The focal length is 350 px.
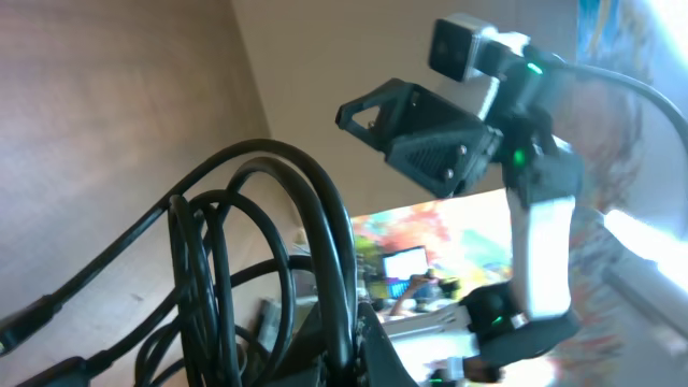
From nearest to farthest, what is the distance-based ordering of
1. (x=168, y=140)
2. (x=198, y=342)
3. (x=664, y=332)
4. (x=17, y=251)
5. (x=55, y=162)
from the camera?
(x=198, y=342), (x=17, y=251), (x=55, y=162), (x=168, y=140), (x=664, y=332)

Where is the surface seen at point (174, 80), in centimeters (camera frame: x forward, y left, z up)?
(50.3, 24.7, 16.6)

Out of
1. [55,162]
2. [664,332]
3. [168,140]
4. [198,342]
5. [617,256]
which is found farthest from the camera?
[617,256]

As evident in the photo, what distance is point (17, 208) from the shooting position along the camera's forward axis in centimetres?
25.7

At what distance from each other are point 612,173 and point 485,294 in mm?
2691

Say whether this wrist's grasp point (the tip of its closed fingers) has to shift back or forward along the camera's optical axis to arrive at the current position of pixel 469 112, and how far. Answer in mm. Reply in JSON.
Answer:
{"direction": "forward", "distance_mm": 179}

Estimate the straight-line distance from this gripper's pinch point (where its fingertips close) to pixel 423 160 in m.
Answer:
0.175

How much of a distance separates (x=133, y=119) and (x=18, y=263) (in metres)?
0.204

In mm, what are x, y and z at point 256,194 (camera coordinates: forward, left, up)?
(751, 190, 1)

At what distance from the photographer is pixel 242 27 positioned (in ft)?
2.715

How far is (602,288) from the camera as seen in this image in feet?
9.484

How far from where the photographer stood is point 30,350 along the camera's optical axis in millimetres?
248

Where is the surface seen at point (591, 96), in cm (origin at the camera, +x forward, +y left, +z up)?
(229.8, -164.6, 65.5)

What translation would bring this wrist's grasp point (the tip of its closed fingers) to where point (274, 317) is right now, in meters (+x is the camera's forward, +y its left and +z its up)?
(0.557, 0.130, -0.197)

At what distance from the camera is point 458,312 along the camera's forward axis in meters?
0.506

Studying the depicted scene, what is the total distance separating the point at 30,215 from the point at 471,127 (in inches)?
13.31

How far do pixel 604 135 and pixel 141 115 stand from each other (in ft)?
9.442

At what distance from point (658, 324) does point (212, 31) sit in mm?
3225

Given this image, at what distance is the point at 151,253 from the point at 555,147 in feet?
1.433

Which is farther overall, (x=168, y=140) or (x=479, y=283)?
(x=479, y=283)

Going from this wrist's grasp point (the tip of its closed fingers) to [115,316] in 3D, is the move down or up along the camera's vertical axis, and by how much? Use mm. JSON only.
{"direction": "down", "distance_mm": 81}

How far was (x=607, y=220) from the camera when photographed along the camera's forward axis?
253.0 cm

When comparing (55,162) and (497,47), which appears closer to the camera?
(497,47)

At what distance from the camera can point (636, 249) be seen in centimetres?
221.3

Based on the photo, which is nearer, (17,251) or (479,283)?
(17,251)

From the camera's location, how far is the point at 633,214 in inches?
101.64

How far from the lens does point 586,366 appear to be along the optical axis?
10.337ft
